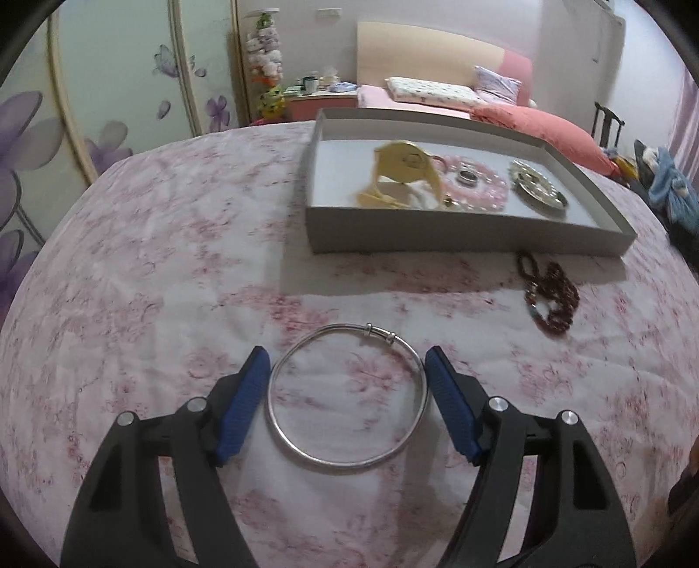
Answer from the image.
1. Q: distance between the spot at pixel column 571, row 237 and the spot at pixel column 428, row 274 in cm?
12.7 centimetres
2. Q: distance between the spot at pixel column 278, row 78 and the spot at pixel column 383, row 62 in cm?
77.3 centimetres
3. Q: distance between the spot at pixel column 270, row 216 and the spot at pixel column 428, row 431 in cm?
17.1 centimetres
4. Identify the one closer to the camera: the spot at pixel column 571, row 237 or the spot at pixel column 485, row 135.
the spot at pixel column 571, row 237
